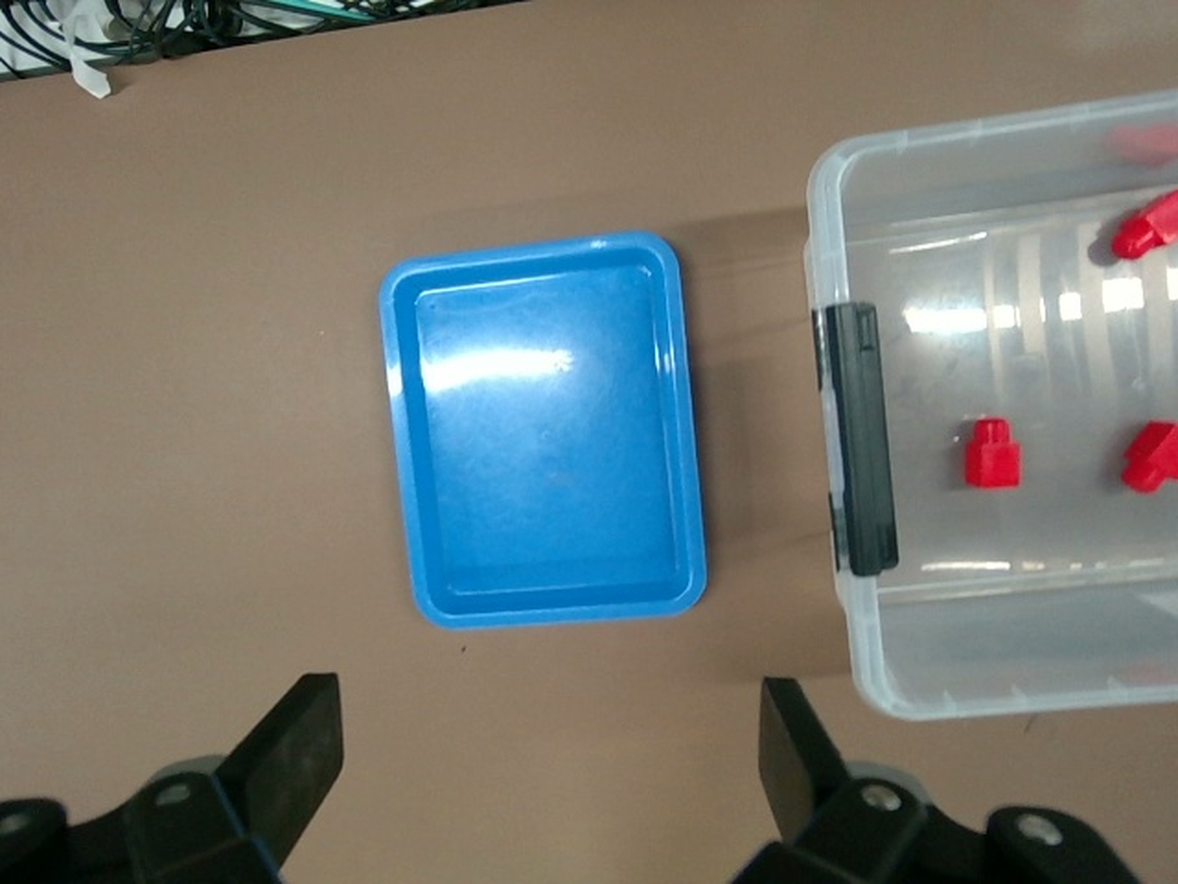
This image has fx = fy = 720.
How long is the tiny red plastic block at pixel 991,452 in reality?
I'd say 0.058 m.

